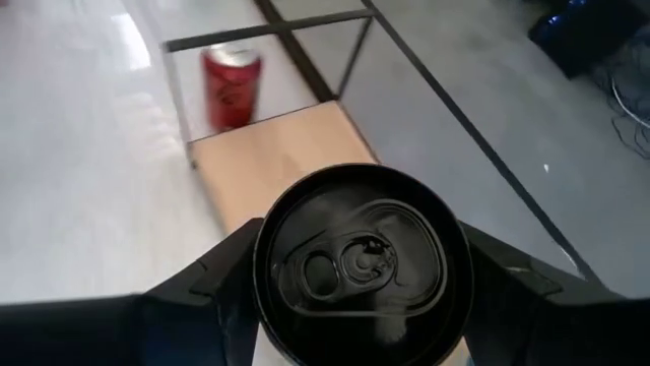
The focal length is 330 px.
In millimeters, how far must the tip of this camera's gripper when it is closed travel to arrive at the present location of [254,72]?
284

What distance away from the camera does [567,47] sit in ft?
6.900

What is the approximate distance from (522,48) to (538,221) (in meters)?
1.275

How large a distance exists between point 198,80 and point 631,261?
6.923 feet

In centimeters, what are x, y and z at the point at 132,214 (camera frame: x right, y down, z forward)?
(-21.3, 3.6, 36.5)

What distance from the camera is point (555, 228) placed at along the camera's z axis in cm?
157.4

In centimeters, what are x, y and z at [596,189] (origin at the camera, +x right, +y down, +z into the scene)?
(148.1, 4.5, 176.4)

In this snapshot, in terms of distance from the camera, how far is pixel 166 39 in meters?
0.483

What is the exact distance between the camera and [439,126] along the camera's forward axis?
1.689 m

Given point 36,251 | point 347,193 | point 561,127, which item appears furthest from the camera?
point 561,127

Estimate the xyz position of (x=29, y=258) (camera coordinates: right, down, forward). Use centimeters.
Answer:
(-29.1, 7.7, 32.4)

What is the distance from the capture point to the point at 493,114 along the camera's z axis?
1.827 metres

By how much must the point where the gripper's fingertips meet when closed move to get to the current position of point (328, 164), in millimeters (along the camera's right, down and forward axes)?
(-4, -39, 290)

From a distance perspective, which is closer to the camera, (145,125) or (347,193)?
(347,193)

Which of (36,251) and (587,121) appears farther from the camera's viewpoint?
(587,121)

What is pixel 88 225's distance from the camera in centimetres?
34.9

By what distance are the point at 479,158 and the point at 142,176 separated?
1.626 metres

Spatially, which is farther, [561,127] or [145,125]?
[561,127]

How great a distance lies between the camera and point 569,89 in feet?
6.885

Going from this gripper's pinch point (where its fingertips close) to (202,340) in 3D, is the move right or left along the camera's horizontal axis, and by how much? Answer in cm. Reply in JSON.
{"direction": "left", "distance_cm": 3.2}

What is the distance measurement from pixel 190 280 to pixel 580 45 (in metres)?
2.718

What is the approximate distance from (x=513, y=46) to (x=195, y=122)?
239.3 centimetres

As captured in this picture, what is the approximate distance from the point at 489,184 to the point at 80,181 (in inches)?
64.63

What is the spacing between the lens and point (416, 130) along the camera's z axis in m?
1.641

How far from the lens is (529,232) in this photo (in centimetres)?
153.3

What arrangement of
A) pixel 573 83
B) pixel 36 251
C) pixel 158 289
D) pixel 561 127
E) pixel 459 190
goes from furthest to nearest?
pixel 573 83 → pixel 561 127 → pixel 459 190 → pixel 36 251 → pixel 158 289

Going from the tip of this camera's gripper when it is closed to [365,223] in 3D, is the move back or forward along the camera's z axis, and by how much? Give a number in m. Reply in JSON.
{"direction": "back", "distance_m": 0.021}
